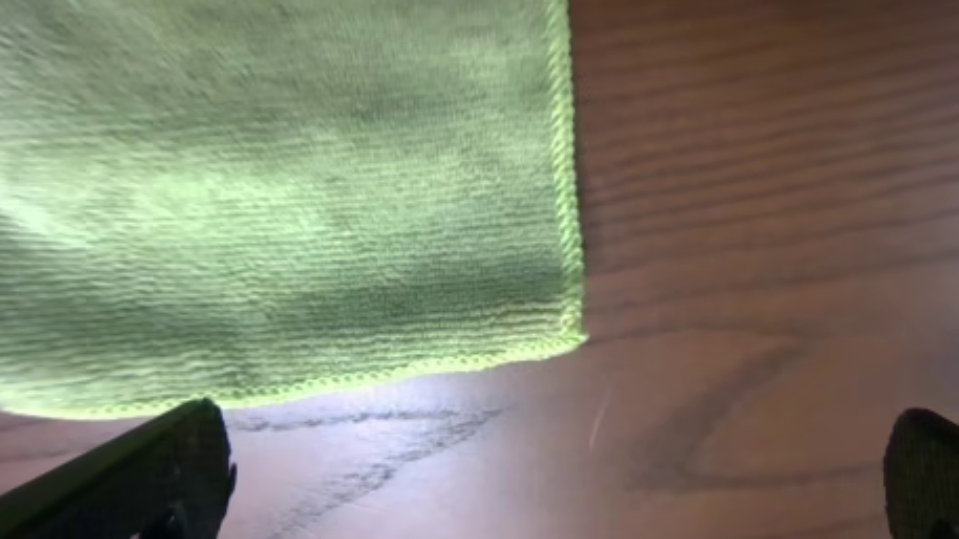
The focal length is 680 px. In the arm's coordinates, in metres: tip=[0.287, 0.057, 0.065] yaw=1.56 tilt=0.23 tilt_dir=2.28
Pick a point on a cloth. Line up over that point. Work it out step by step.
Cloth: pixel (231, 149)
Going straight down, the gripper lands at: (502, 283)
Error right in the image ≈ -0.057 m
Error up in the image ≈ 0.031 m
Image right, in the arm's axes = (cos(yaw), sin(yaw)) = (cos(1.56), sin(1.56)) = (0.011, 1.000)
Image up, in the arm's axes = (-sin(yaw), cos(yaw)) = (-1.000, 0.011)
Move = error right * image right + error up * image up = -0.057 * (0.011, 1.000) + 0.031 * (-1.000, 0.011) = (-0.032, -0.057) m
Target = tip + move = (0.287, 0.057) + (-0.032, -0.057) = (0.255, 0.000) m
Distance to move = sqrt((-0.032)^2 + (-0.057)^2) = 0.065 m
Lined up before the move (within 0.02 m)? 0.065 >= 0.02, so no
